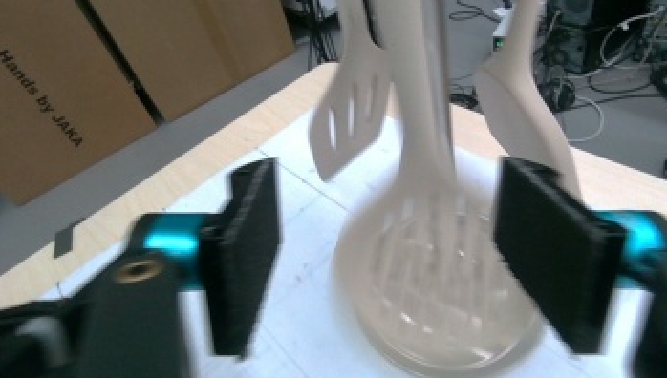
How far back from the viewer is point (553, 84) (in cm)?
139.3

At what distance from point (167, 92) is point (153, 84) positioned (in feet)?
0.217

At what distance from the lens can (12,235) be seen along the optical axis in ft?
5.318

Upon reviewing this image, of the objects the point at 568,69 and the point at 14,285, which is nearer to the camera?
the point at 14,285

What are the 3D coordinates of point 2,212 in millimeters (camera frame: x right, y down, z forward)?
(-1359, 97, 1742)

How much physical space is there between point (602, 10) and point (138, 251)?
64.28 inches

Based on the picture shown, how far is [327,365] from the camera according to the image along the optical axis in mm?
304

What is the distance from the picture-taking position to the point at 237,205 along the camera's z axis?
0.270ft

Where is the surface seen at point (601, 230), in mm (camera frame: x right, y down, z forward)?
(45, 7, 69)

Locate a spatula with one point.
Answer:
(524,117)

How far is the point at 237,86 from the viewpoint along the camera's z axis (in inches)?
79.29

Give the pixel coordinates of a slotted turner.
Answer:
[352, 125]

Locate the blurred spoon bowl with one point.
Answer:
[429, 279]

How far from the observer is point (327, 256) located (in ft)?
1.217

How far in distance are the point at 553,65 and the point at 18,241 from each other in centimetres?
210.5

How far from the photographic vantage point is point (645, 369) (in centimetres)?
6.2

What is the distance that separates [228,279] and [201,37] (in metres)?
1.923

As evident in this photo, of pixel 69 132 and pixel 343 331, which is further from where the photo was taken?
pixel 69 132

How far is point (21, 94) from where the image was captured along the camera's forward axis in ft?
4.993

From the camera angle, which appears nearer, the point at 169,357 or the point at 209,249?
the point at 169,357
